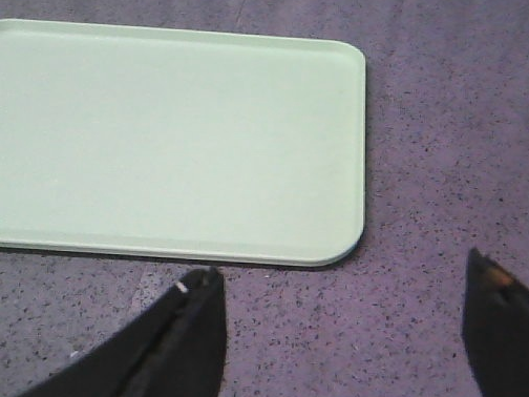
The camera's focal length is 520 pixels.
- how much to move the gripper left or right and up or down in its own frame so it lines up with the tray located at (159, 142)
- Shift 137 mm to the left and 55 mm down.
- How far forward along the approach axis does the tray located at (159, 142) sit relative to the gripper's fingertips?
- Approx. 278 mm.
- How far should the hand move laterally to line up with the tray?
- About 137 mm to the left, I think.
